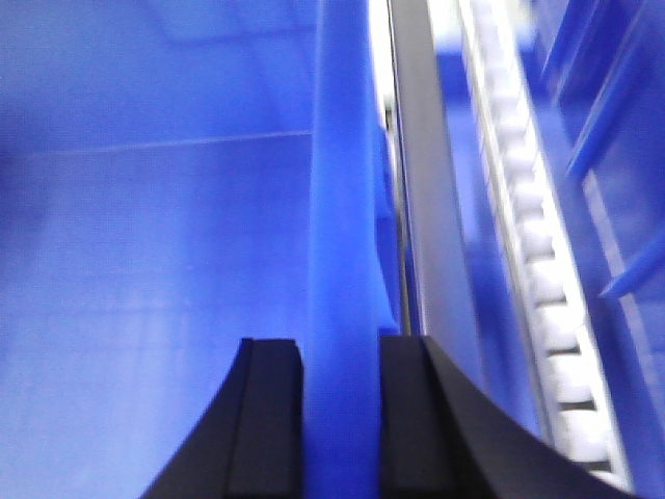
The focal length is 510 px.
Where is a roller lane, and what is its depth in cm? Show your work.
Location: (530, 238)
Edge pixels: (505, 255), (567, 239)
Apparent span = sqrt((567 - 505)^2 + (255 - 239)^2) = 64 px
Actual span: about 4.4 cm
Distance = focal length * actual span / apparent span = 510 * 4.4 / 64 = 35.1 cm
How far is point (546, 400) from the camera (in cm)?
31.4
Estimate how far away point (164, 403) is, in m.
0.267
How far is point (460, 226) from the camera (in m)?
0.324
